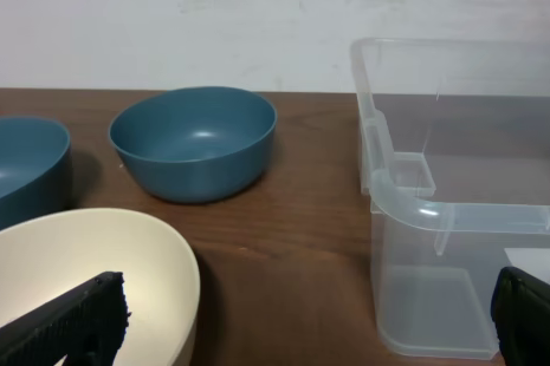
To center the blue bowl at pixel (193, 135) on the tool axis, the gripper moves 13.3 cm to the left and 11.3 cm down.
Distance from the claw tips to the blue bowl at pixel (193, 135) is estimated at 40.0 cm.
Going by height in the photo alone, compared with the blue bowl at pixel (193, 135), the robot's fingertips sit lower.
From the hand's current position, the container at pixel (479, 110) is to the right.
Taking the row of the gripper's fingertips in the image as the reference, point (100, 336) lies below it.
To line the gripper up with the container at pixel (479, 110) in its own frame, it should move 19.0 cm to the right and 6.5 cm down.
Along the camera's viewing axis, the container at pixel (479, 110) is 40.9 cm out.
